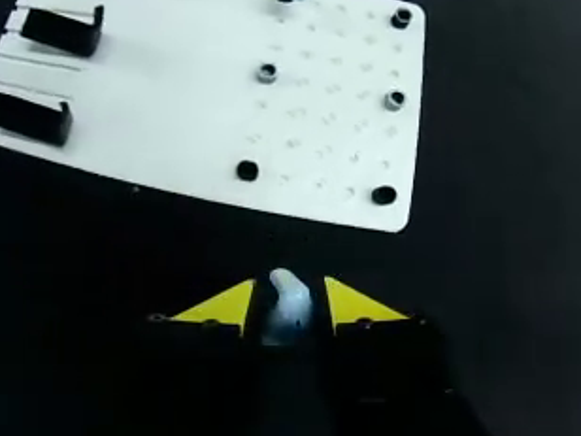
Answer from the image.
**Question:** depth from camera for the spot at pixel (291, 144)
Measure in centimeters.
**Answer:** 23.0

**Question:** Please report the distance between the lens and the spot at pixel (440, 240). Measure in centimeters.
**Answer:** 24.2

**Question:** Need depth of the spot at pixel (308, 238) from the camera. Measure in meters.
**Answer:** 0.233

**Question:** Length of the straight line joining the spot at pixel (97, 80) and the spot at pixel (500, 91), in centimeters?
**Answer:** 27.8

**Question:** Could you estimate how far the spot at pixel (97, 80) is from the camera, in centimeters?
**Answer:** 21.8

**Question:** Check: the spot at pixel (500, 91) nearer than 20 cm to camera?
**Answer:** No.

